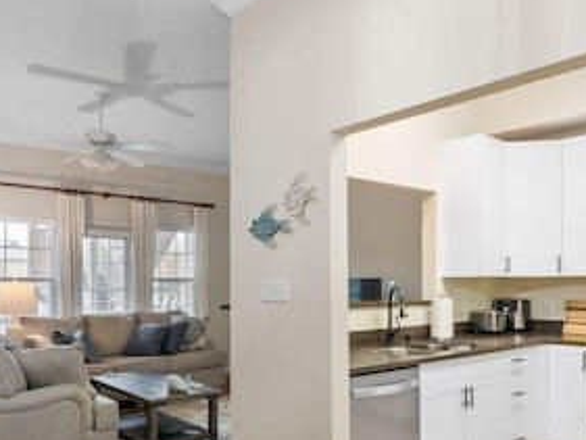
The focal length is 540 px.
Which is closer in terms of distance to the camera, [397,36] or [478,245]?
[397,36]

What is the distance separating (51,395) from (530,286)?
376 centimetres

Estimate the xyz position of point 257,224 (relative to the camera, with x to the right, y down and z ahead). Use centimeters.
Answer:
(-21, 4, 284)

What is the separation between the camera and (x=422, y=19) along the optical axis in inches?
88.7

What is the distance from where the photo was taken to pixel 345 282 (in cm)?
256

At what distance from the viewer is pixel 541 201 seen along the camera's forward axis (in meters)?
4.29

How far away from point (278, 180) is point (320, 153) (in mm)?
291

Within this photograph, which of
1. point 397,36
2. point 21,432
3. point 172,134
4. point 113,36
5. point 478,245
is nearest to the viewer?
point 397,36

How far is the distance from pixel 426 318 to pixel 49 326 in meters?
3.82

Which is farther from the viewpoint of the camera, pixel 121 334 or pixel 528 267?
pixel 121 334

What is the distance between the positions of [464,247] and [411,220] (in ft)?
1.38

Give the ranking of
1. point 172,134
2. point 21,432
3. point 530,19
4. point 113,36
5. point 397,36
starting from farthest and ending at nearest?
point 172,134, point 113,36, point 21,432, point 397,36, point 530,19

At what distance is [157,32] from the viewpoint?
350 cm

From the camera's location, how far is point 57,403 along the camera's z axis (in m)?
3.13

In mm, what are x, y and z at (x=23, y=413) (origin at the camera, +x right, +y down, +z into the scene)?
(-1635, 1174, 2974)

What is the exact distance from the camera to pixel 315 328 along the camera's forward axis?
2.53 m

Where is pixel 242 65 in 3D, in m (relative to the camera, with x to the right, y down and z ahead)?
(-0.31, -0.84, 3.11)

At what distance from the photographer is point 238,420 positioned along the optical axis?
2861 mm

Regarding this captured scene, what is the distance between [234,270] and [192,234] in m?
4.20

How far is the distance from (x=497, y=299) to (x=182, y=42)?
3.22 m

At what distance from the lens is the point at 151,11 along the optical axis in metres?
3.25

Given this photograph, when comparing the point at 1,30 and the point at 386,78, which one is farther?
the point at 1,30

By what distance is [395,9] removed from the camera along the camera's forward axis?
236 centimetres
